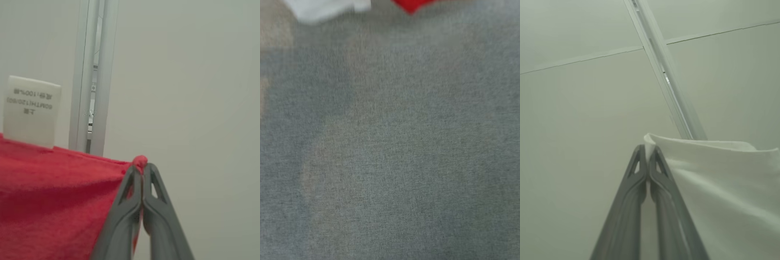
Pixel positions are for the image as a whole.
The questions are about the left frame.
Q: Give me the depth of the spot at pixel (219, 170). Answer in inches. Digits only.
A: 16.1
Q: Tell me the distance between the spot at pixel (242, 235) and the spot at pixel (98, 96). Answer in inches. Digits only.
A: 15.7
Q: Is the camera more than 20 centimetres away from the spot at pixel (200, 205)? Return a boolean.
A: true
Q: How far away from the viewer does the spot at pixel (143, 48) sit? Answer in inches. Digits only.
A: 17.6
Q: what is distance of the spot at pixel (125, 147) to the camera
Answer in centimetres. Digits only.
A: 45.4
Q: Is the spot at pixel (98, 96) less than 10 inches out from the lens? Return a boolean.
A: false
